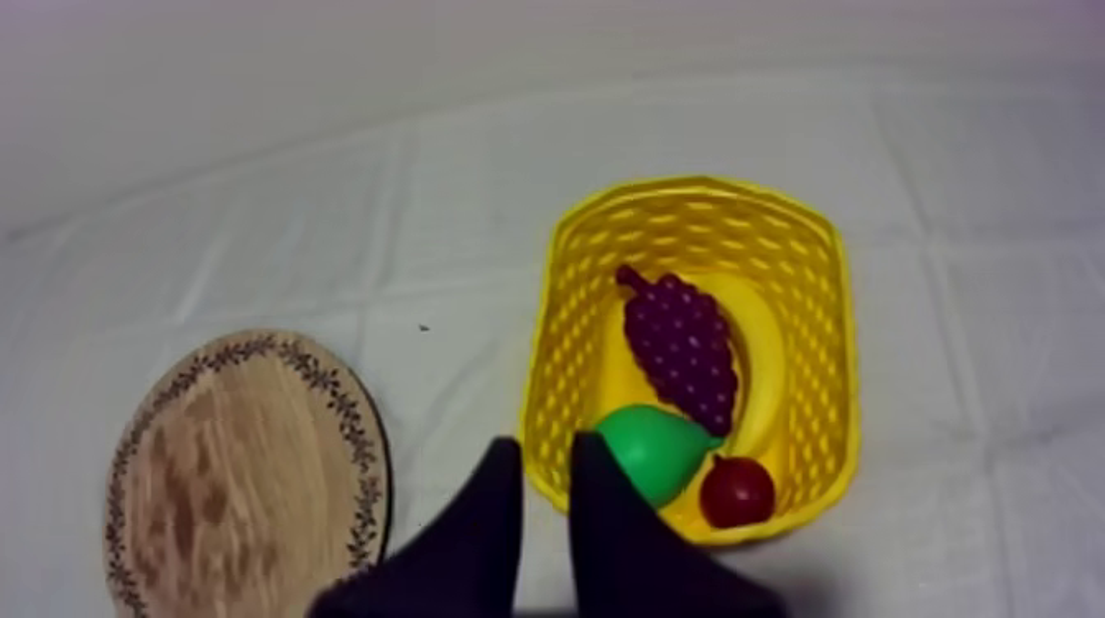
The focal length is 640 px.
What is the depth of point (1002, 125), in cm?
51.5
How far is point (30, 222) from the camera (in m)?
0.707
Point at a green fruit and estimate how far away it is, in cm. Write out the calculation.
Position in the image: (658, 442)
Endpoints: (621, 407), (691, 477)
Apparent span = √((691 - 621)² + (477 - 407)²) = 99 px
Real span ≈ 6.0 cm
Distance = focal length × real span / apparent span = 640 × 6.0 / 99 = 38.8 cm
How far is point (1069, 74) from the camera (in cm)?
54.1
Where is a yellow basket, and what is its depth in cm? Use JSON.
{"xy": [688, 225], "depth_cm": 43.0}
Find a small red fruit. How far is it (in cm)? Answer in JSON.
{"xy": [739, 488], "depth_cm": 35.2}
